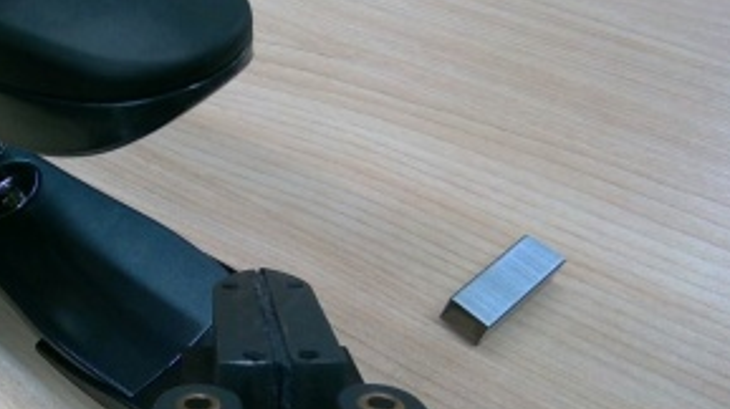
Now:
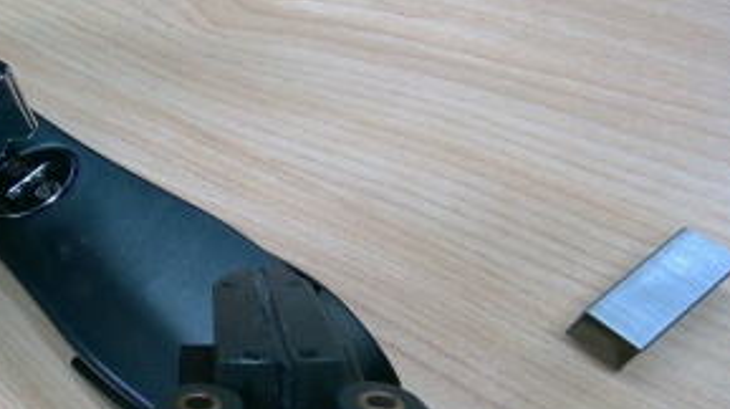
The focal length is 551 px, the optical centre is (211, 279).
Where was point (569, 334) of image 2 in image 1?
[441, 318]
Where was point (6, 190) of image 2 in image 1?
out of view
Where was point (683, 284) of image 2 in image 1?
[521, 277]
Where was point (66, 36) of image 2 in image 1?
hidden
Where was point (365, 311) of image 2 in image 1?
hidden
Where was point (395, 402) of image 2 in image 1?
on the gripper
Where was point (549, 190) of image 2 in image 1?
[433, 205]
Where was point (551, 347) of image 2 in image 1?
[428, 328]
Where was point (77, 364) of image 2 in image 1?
[40, 347]
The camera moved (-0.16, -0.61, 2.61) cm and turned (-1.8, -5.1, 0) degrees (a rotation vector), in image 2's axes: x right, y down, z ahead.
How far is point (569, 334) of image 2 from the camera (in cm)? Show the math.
In image 1: (441, 318)
Lens distortion: small
Without the rotation = (441, 318) rotated by (1.8, 5.1, 0) degrees = (501, 302)
Shift in x = 501 − 569 = -68 px
Pixels from centre = 501 − 211 = 290 px
Depth = (focal length × move right − pixels from centre × move ahead) / shift = (551 × (-0.16) − 290 × 2.61) / (-68) = (-88.16 − 756.9) / (-68) = -845.06 / (-68) = 12.4 cm
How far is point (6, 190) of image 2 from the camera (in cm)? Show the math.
In image 1: out of view, so can't triangulate
Depth by eye ≈ 14.8 cm
